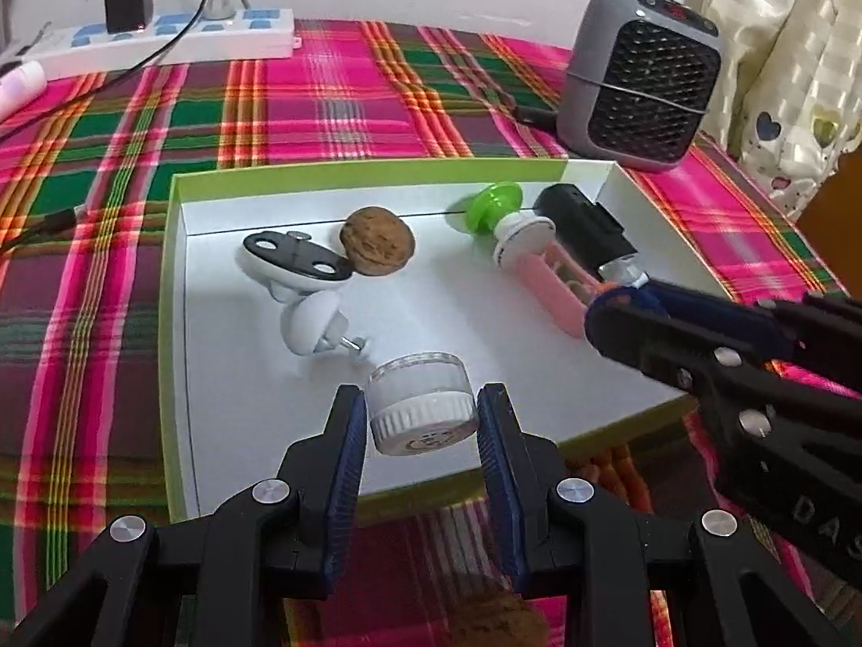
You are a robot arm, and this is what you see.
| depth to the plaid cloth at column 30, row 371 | 143 millimetres |
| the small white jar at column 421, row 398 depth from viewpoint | 108 millimetres |
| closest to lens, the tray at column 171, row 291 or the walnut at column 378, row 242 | the tray |
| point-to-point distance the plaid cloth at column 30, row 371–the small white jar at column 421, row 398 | 160 millimetres |
